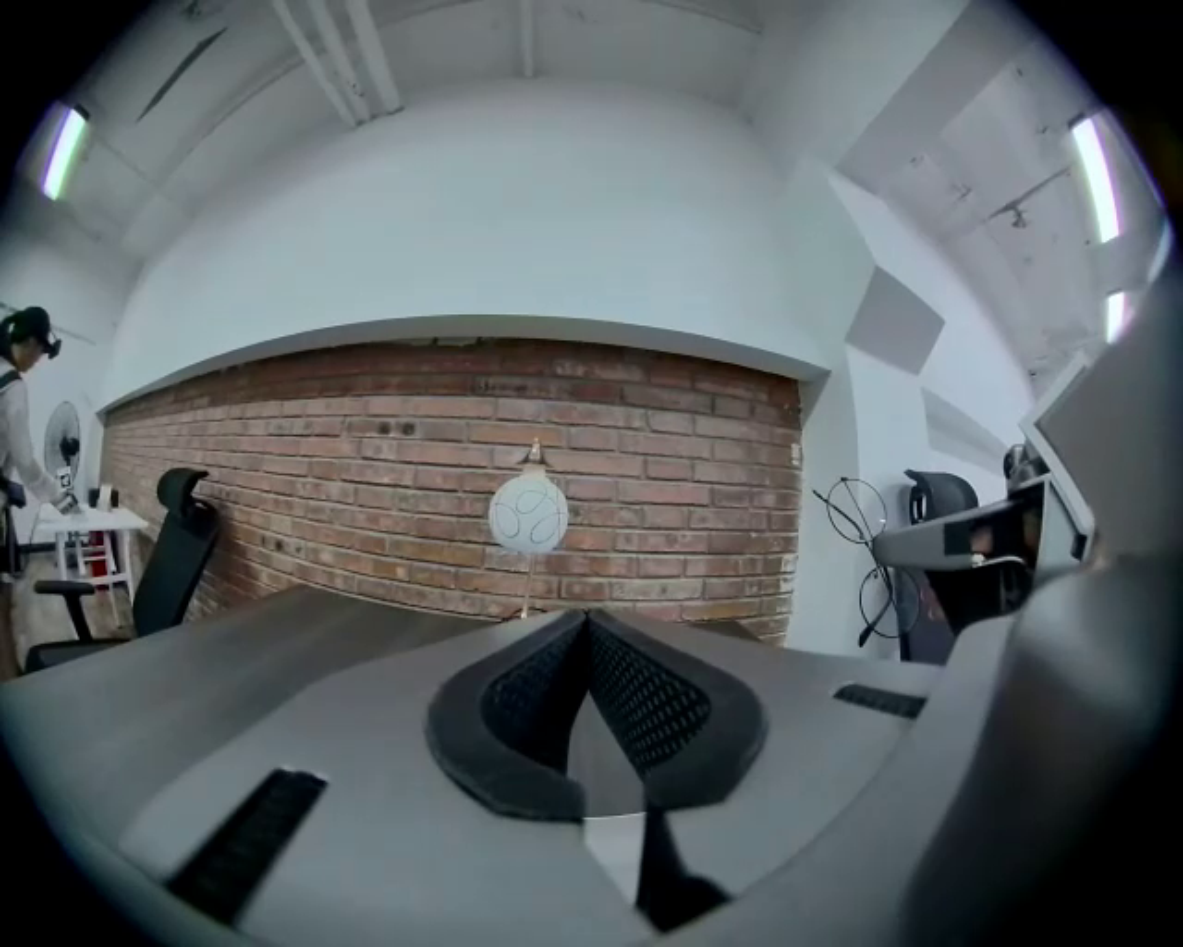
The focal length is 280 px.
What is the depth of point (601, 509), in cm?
64.5
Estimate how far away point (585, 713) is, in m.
0.333
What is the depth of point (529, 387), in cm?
64.6
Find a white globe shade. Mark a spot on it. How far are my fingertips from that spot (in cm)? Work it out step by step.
Where the fingertips would meet: at (606, 606), depth ≈ 11.0 cm
White globe shade: at (527, 511), depth ≈ 40.8 cm
Ahead = object depth - fingertip depth = 40.8 - 11.0 = 29.8 cm
Right of the fingertips ≈ -9.6 cm
Down from the fingertips ≈ -0.4 cm
Straight-line distance = sqrt(ahead^2 + right^2 + down^2) = sqrt(29.8^2 + (-9.6)^2 + (-0.4)^2) = 31.3 cm
